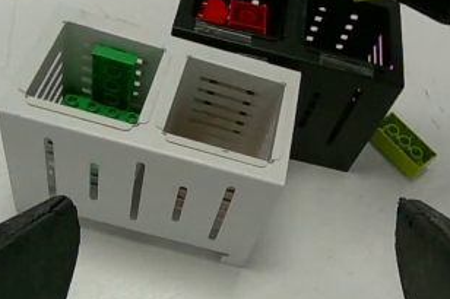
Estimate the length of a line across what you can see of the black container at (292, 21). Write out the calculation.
Physical span ≈ 18.5 cm
Opposite edges: (173, 30), (397, 96)
Apparent span = √((397 - 173)² + (96 - 30)²) = 234 px
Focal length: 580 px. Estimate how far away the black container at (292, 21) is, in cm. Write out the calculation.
Distance from the camera = focal length · physical span / apparent span = 580 · 18.5 / 234 = 45.9 cm
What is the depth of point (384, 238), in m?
0.524
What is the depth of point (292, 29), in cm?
46.5
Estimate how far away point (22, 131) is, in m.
0.371
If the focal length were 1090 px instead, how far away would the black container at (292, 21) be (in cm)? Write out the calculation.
Distance from the camera = focal length · physical span / apparent span = 1090 · 18.5 / 234 = 86.2 cm
